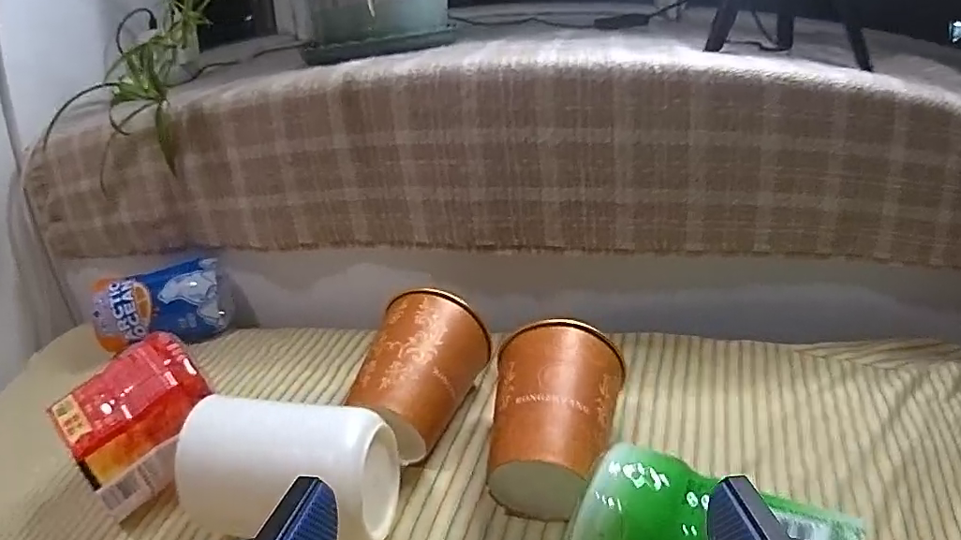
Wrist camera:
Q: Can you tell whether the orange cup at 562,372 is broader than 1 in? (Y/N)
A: Y
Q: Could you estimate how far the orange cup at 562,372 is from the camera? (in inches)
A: 10.9 in
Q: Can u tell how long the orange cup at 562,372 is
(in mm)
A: 101 mm
